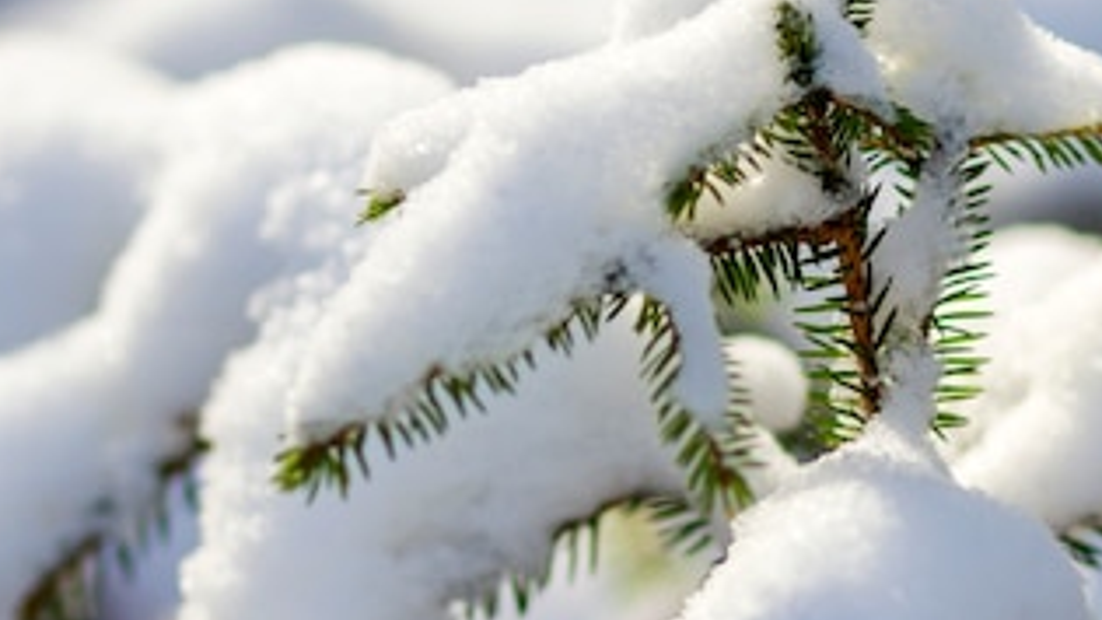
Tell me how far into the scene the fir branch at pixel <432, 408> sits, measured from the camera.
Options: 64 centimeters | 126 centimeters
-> 64 centimeters
